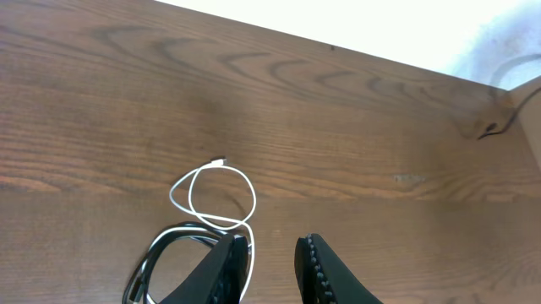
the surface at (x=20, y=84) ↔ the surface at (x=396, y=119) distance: 66cm
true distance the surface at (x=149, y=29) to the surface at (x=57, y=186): 29cm
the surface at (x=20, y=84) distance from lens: 36cm
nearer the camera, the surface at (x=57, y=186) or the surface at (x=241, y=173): The surface at (x=57, y=186)
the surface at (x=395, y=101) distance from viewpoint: 63cm
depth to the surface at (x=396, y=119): 61cm
